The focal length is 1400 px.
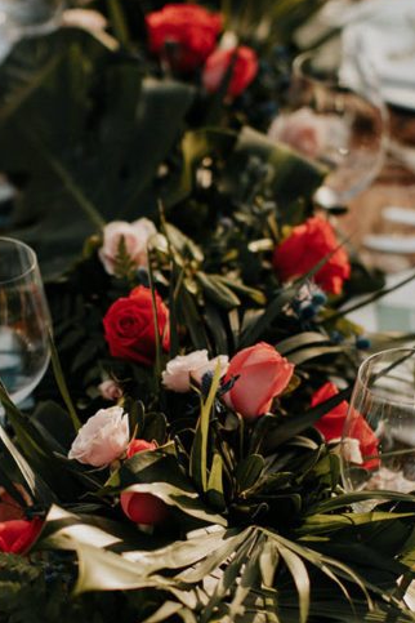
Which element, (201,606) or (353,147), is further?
(353,147)

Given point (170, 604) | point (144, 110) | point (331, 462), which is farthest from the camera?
point (144, 110)

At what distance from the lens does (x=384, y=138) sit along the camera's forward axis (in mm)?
1589

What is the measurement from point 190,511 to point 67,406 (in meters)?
0.19

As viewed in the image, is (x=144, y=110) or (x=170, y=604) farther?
(x=144, y=110)

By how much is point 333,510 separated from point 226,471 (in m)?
0.09

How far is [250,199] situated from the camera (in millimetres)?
1454

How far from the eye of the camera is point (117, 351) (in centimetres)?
114

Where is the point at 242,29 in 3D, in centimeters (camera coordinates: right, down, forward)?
(4, -35, 180)

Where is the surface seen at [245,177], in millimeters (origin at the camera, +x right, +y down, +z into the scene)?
(39, -139, 1476)

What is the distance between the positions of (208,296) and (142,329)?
0.15 metres

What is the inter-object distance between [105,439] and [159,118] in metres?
0.61

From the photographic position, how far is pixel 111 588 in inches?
34.8

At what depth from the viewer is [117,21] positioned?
1702mm

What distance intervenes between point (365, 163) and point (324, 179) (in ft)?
0.42

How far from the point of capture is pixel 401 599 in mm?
1012

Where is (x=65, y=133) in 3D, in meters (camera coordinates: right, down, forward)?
(-0.16, -0.20, 1.59)

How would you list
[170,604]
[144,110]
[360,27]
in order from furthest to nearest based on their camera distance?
1. [360,27]
2. [144,110]
3. [170,604]

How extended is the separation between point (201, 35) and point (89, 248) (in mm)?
372

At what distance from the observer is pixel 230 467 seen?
1079mm

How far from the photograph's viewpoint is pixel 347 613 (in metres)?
1.00

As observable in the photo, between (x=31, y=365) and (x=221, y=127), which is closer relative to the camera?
(x=31, y=365)

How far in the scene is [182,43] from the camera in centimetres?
162
